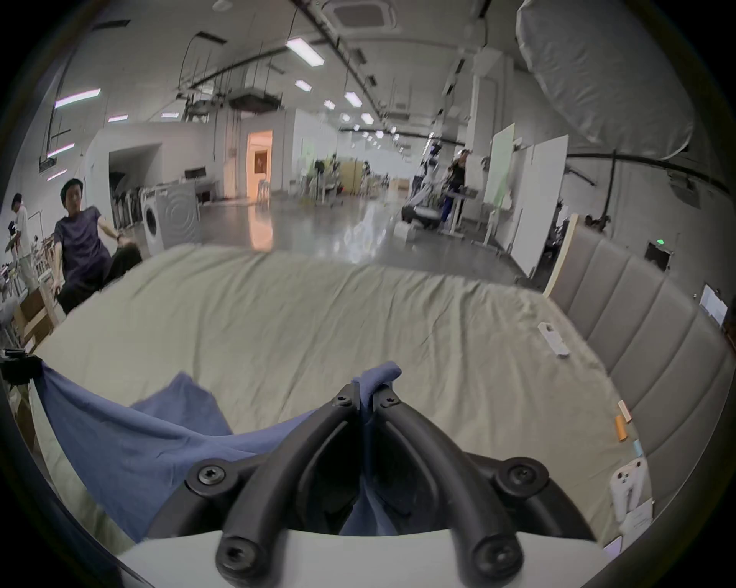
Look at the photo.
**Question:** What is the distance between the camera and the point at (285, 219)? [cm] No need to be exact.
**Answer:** 377 cm

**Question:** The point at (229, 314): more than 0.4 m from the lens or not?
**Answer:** Yes

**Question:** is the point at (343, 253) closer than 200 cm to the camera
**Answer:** No

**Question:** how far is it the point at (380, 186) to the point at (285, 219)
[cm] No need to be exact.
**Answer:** 386 cm

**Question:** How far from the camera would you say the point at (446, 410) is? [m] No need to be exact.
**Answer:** 0.34 m

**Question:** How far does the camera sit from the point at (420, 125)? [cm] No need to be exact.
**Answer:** 555 cm

